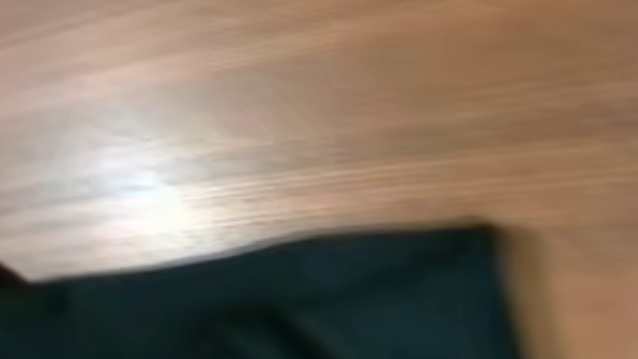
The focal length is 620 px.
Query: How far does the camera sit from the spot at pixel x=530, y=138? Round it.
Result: About 10 in
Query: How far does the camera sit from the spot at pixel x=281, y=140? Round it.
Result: About 11 in
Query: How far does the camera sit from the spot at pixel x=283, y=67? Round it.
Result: About 11 in
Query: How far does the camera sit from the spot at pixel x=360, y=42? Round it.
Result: About 11 in
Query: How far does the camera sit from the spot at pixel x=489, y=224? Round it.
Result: About 10 in
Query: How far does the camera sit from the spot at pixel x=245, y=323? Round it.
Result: About 11 in
